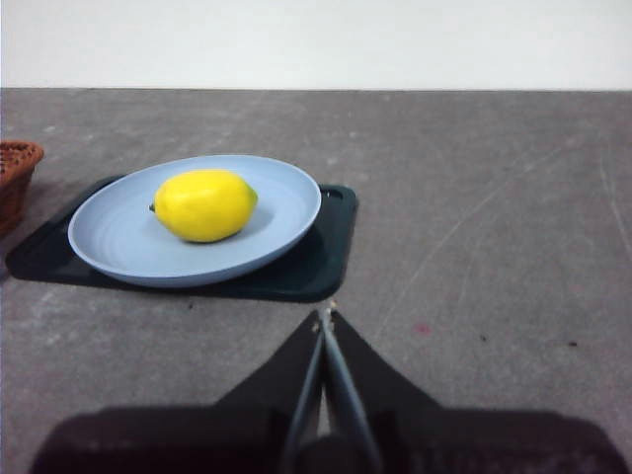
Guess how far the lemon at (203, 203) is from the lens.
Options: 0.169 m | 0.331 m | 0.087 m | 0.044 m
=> 0.331 m
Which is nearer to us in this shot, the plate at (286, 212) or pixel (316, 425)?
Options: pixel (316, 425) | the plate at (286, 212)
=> pixel (316, 425)
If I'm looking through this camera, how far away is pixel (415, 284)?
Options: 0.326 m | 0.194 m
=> 0.326 m
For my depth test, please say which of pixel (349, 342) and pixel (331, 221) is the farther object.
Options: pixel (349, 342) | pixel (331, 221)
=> pixel (331, 221)
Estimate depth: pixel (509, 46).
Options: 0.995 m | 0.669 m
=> 0.669 m
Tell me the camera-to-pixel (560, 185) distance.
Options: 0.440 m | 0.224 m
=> 0.440 m
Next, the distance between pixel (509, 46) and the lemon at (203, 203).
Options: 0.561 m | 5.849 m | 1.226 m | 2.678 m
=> 0.561 m
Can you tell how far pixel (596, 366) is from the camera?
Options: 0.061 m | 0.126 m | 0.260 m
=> 0.260 m
